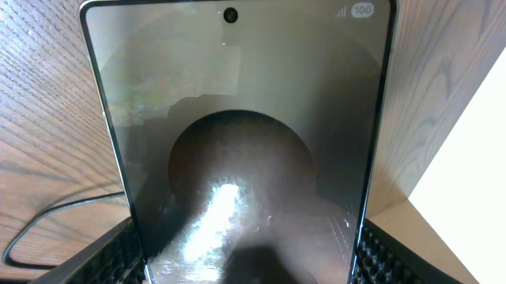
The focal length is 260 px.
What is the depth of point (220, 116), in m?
0.075
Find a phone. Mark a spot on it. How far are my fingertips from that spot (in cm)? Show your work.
Where the fingertips would meet: at (252, 233), depth ~ 9.5 cm
Phone: at (241, 81), depth ~ 7.1 cm
Forward = object depth - fingertip depth = 7.1 - 9.5 = -2.4 cm
Right of the fingertips ~ -0.3 cm
Down from the fingertips ~ -5.0 cm
Distance = sqrt(forward**2 + right**2 + down**2) = sqrt((-2.4)**2 + (-0.3)**2 + (-5.0)**2) = 5.6 cm
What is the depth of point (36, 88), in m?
0.167
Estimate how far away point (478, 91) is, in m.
0.429
